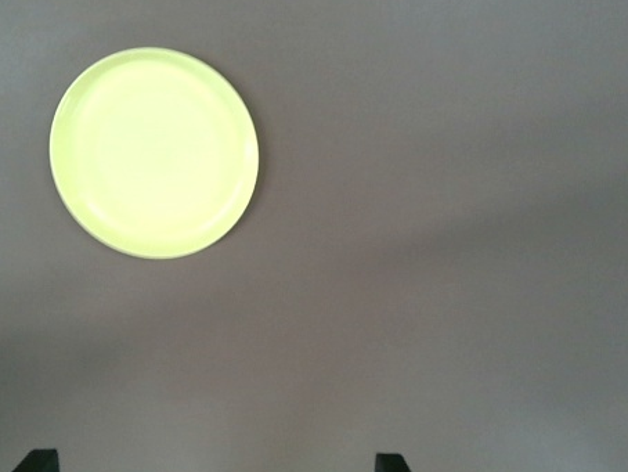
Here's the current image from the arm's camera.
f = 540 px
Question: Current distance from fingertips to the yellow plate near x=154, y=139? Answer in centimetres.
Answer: About 37.7 centimetres

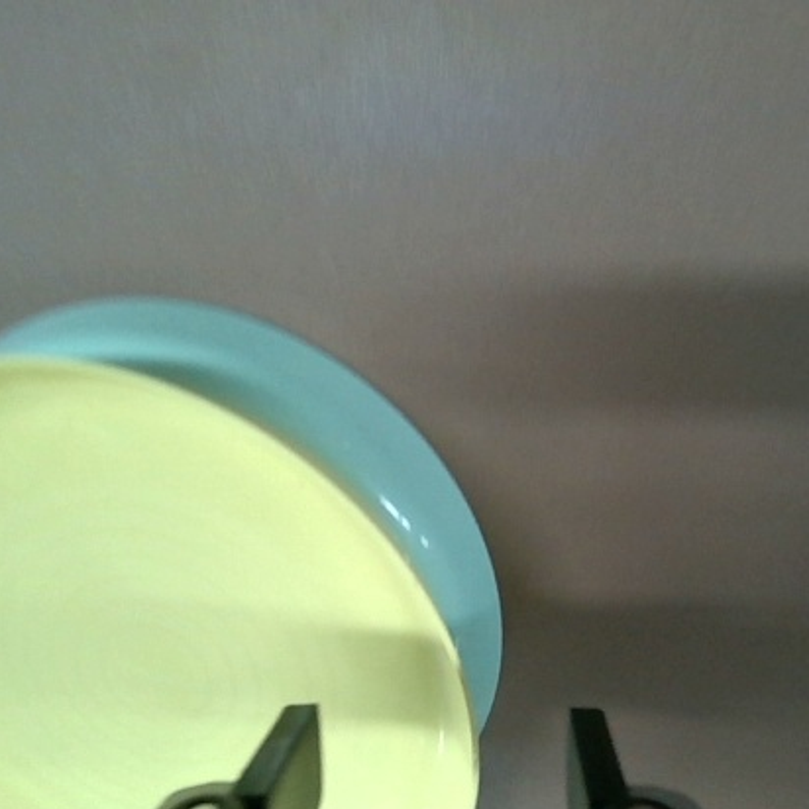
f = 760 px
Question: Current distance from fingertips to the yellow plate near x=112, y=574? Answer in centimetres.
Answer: About 10.3 centimetres

